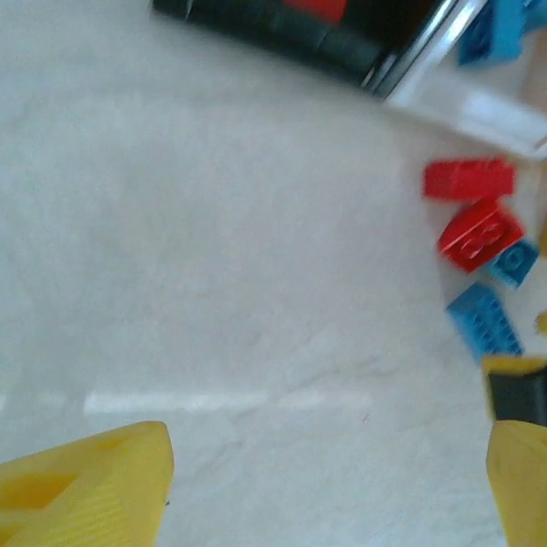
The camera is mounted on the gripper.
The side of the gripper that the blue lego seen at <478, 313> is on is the right.
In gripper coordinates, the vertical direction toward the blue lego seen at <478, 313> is down.
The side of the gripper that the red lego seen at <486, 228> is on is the right.
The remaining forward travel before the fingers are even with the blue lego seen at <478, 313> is 19.8 centimetres.
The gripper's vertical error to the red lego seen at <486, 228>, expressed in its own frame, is 2.7 centimetres down.
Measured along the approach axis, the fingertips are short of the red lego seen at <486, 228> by 20.5 centimetres.
